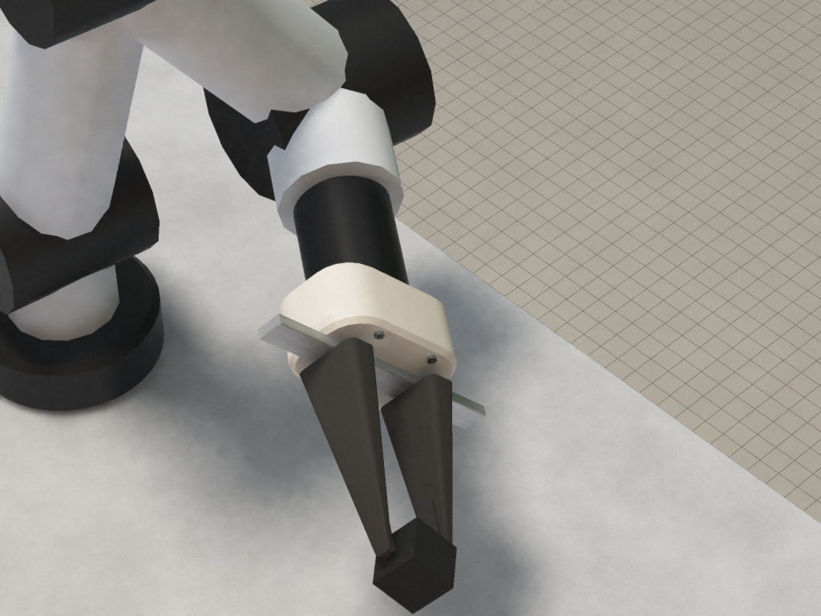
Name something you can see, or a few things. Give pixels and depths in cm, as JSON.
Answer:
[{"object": "cube", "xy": [416, 566], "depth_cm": 103.2}]

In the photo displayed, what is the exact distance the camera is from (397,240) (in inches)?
44.87

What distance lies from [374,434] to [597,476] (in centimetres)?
24.7

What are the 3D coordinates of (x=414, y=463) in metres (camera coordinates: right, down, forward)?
(0.002, 0.069, 1.096)

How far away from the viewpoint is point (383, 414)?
112.2cm

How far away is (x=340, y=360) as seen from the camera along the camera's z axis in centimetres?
107.6

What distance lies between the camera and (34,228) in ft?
4.035

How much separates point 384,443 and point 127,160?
199mm

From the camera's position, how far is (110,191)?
4.027ft

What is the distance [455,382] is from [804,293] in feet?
3.320

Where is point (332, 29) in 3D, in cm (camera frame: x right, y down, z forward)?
(-3.7, -13.2, 117.1)

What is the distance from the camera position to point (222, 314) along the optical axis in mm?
1361

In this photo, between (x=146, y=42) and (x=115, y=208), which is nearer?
(x=146, y=42)

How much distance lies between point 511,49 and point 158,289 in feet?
4.083

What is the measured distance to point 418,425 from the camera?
3.616ft

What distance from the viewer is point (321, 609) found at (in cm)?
121.7

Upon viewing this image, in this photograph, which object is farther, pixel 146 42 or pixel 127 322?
pixel 127 322

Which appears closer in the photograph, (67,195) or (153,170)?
(67,195)
